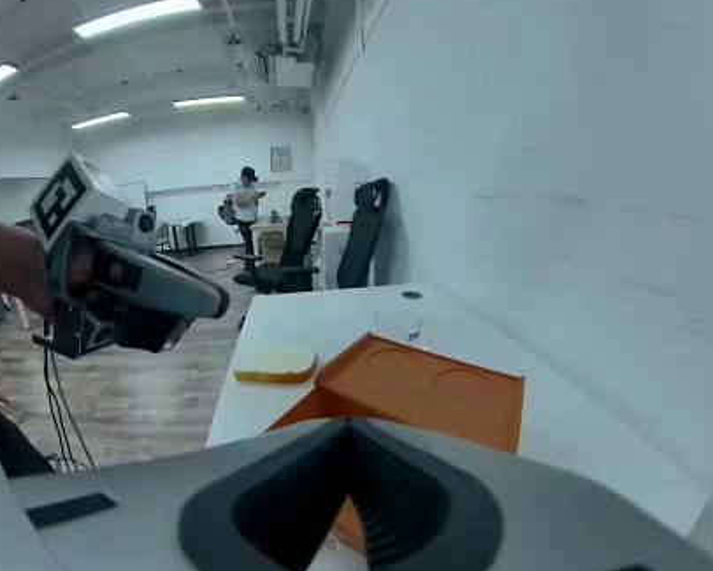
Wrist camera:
Q: Tell me the distance from the viewpoint to the spot at x=188, y=427. (in cm) Roughly is fine.
A: 111 centimetres
Q: Give me the depth of the box at x=425, y=382. (in cm) Roughly is fine.
A: 33 centimetres
Q: Give me the range from the camera to the spot at x=280, y=57. (in cm) Roughly is fine.
A: 259 centimetres
Q: Could you figure out which of the spot at x=371, y=390 and the spot at x=469, y=229 is farther away?
A: The spot at x=469, y=229
